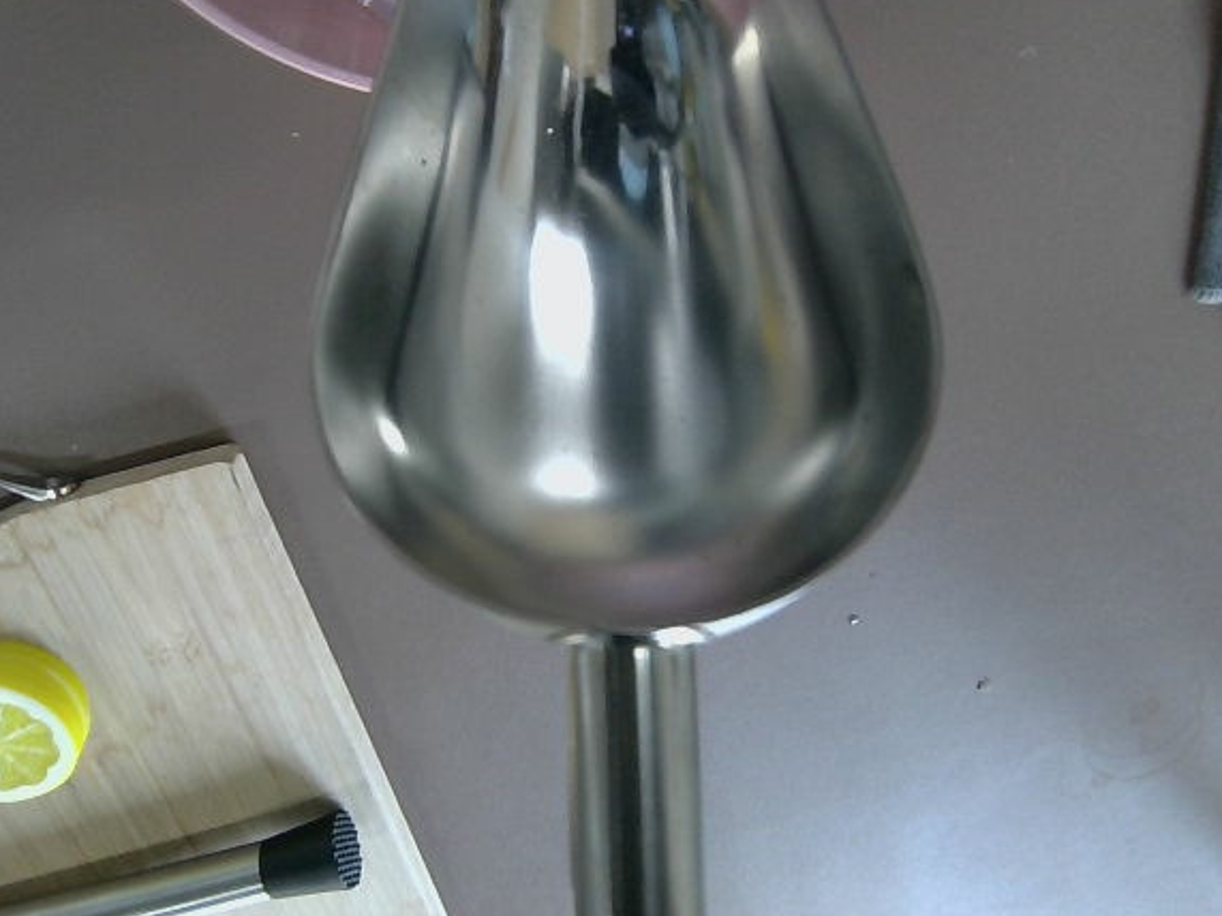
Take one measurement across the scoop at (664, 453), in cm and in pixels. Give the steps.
True size ~ 8.4 cm
Edge pixels: (332, 453), (919, 453)
Size in pixels = 919 - 332 = 587 px
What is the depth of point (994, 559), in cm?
42.1
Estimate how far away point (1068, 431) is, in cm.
39.8
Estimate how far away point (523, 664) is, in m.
0.422
